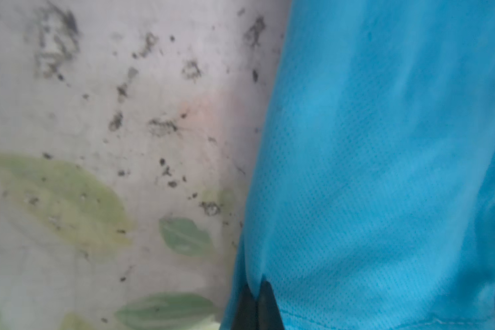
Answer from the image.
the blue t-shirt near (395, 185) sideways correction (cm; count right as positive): 5.6
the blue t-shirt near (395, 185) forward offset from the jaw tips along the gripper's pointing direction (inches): 0.6
